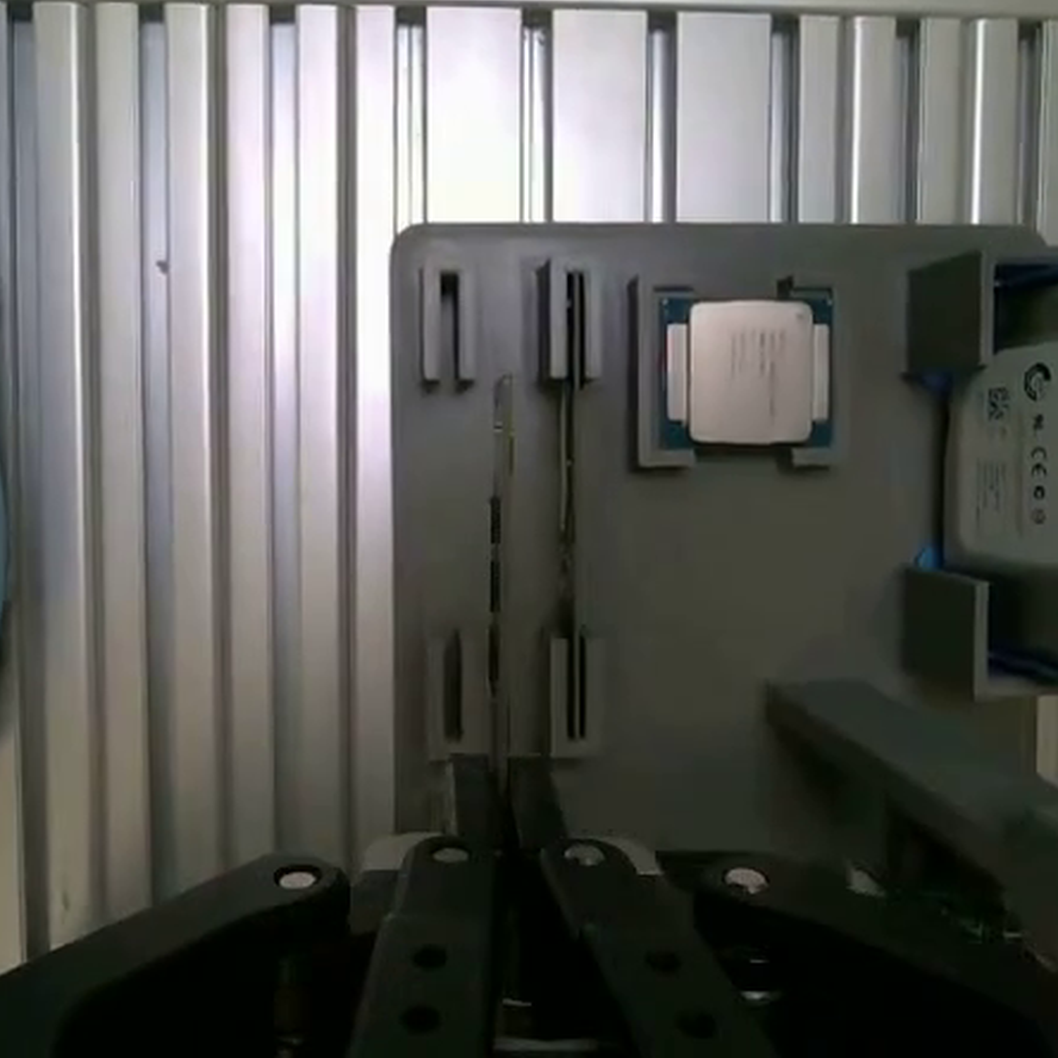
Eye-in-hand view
### Could you tell me whether the square silver processor at (747, 368) would fit into a gap 0.02 metres wide?
Nope.

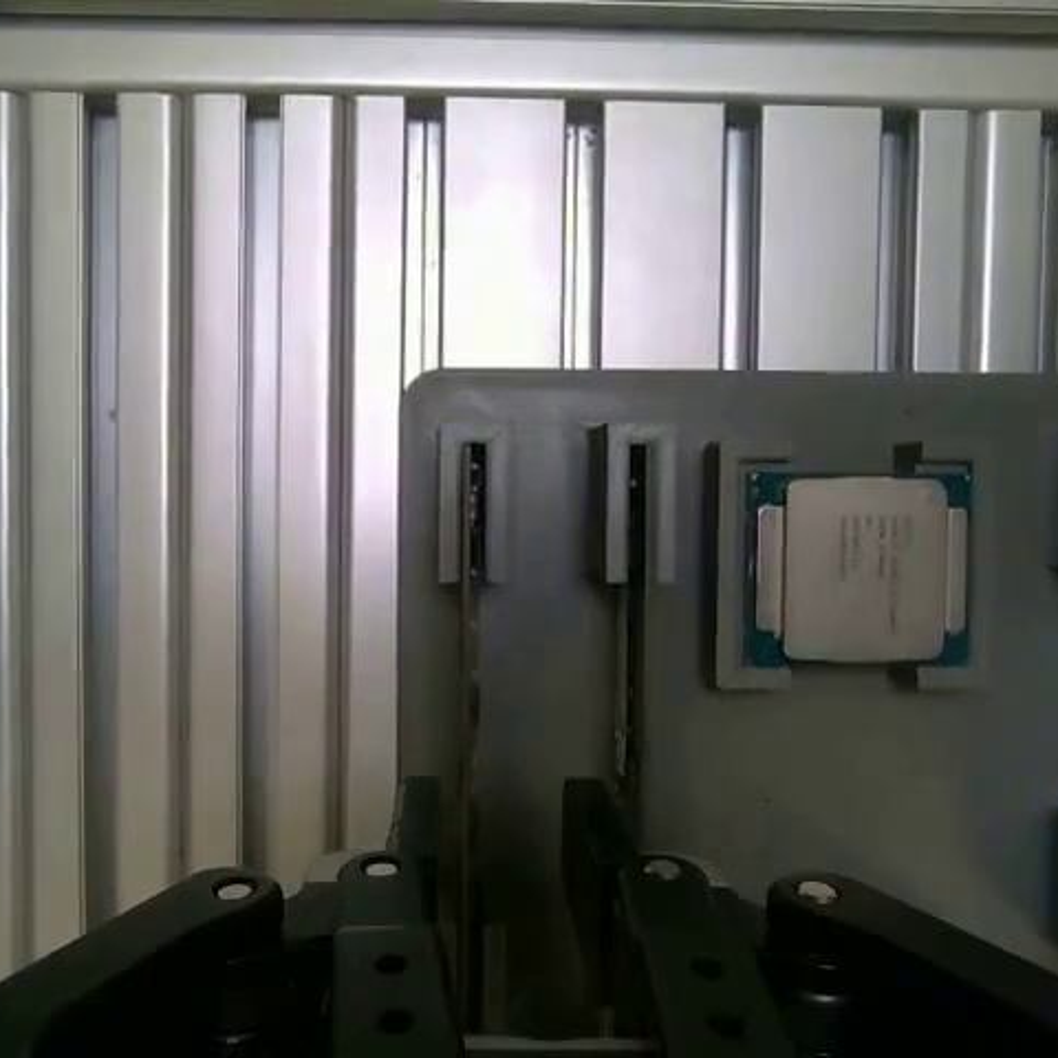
### Could you tell me whether the square silver processor chip at (867, 538) would fit into a gap 0.02 metres wide?
Nope.

